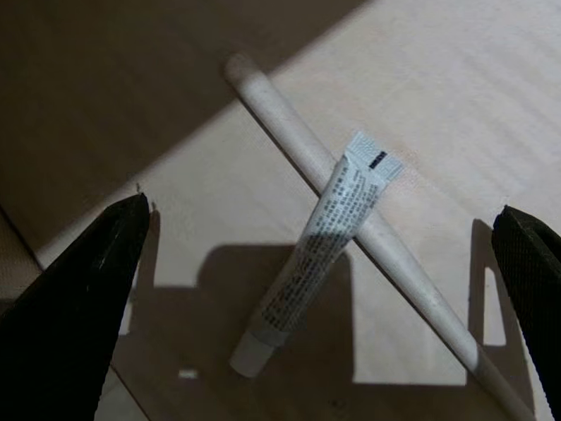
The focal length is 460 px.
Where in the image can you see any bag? I don't see the bag anywhere in the frame.
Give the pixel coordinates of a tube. x=320, y=251
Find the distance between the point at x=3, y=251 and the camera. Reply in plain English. The point at x=3, y=251 has a depth from the camera of 140 mm.
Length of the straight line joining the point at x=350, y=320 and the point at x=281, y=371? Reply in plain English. The segment joining the point at x=350, y=320 and the point at x=281, y=371 has a length of 25 mm.
